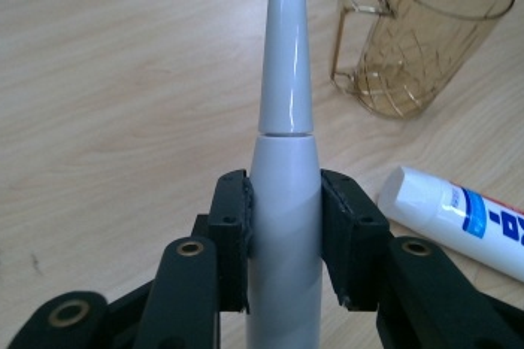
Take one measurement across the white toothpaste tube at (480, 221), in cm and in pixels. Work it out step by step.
Real size: about 4.0 cm
Edge pixels: (467, 255), (490, 198)
Apparent size = sqrt((490 - 467)^2 + (255 - 198)^2) = 61 px
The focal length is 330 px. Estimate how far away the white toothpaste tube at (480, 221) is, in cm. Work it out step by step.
Depth = focal length * real size / apparent size = 330 * 4.0 / 61 = 21.6 cm
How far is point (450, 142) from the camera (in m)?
0.27
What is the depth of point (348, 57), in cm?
31.5
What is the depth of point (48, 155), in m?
0.25
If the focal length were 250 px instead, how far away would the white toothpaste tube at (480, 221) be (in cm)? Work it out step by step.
Depth = focal length * real size / apparent size = 250 * 4.0 / 61 = 16.4 cm
